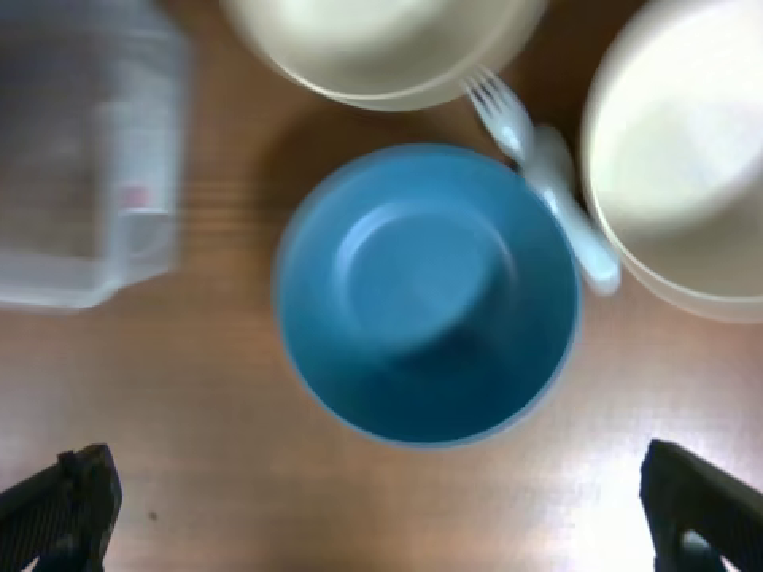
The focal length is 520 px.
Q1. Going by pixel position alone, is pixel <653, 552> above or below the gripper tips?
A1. Below

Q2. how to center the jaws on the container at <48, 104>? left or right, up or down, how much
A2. 0.234 m left and 0.036 m up

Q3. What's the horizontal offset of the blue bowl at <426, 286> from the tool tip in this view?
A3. 0.039 m right

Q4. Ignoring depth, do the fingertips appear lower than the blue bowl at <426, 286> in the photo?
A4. Yes

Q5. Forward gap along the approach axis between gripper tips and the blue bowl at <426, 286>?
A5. About 0.250 m

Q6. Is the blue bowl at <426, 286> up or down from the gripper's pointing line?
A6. Down

